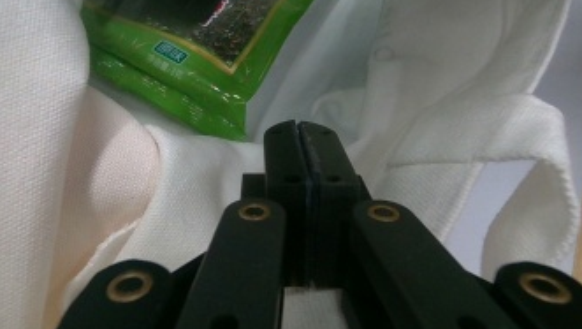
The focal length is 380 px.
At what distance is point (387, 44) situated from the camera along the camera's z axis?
172mm

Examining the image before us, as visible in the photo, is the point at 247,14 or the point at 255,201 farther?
the point at 247,14

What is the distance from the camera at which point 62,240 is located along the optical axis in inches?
4.14

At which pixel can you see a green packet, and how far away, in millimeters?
[199,32], 157 millimeters

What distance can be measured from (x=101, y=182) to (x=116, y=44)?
0.067m

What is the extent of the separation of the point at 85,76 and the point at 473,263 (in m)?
0.173

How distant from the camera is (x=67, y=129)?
3.81 inches

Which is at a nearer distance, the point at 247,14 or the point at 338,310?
the point at 338,310

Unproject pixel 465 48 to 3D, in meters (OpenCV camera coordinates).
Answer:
(0.065, -0.044, 0.146)

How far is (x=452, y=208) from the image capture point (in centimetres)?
10.1

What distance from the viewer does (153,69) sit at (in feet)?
0.482

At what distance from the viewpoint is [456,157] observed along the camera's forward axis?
0.341ft

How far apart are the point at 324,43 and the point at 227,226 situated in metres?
0.144

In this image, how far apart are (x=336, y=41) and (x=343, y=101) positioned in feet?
0.138

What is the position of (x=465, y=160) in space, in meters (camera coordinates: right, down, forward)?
(0.046, -0.001, 0.103)

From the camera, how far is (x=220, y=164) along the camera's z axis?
0.114 metres

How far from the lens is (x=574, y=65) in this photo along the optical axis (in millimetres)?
229
